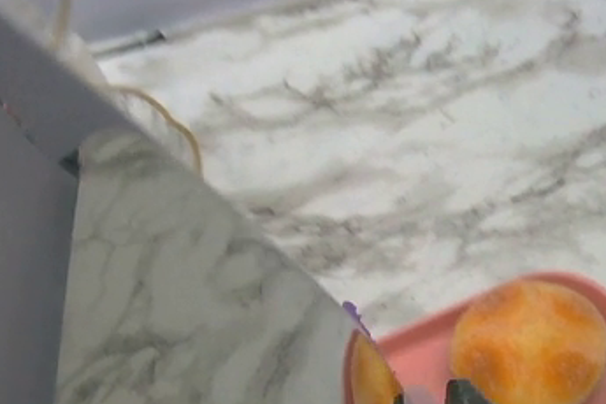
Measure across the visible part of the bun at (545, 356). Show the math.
True span ≈ 6.1 cm
Opposite edges: (475, 303), (591, 391)
Span in the image = √((591 - 475)² + (391 - 303)²) = 146 px
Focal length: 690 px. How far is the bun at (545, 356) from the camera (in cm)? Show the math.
Distance = focal length × true span / span in the image = 690 × 6.1 / 146 = 28.8 cm
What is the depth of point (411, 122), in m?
0.423
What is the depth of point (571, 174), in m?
0.375
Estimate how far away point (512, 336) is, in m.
0.283
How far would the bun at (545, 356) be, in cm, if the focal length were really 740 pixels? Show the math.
Distance = focal length × true span / span in the image = 740 × 6.1 / 146 = 30.9 cm
